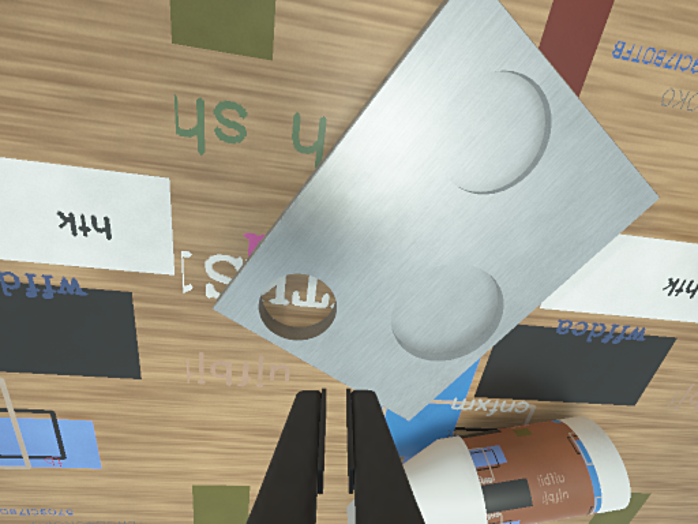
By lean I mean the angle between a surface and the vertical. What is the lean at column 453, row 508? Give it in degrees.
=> Around 53°.
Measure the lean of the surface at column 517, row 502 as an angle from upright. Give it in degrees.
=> Around 64°.
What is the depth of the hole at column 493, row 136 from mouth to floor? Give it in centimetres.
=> Around 0.4 centimetres.
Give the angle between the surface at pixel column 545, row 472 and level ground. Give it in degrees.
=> Around 54°.
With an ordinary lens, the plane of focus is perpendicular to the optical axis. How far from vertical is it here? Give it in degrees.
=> Around 65°.
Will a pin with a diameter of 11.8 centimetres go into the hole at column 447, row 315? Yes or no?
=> No.
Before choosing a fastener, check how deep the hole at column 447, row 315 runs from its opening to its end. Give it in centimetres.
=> Around 0.6 centimetres.
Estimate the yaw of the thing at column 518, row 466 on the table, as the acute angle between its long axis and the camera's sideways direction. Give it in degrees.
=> Around 8°.
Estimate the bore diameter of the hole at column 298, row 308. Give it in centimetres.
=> Around 3.5 centimetres.
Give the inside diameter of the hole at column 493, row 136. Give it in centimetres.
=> Around 4.5 centimetres.
